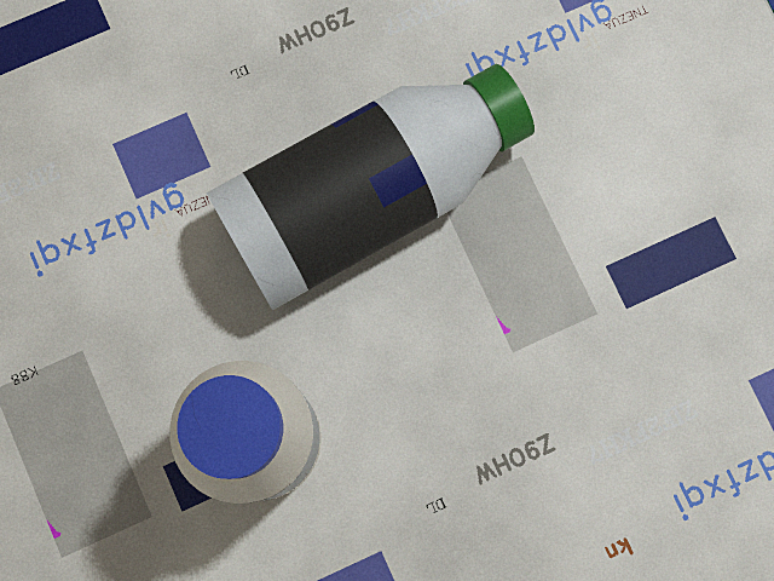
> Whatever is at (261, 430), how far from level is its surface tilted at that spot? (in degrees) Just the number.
0
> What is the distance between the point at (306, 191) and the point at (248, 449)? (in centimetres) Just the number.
11
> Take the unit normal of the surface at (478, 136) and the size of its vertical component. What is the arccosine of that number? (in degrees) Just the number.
39
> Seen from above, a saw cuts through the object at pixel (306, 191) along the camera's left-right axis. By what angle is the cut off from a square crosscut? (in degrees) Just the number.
55
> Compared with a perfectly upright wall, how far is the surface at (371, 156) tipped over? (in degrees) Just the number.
87
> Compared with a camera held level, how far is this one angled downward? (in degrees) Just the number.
81
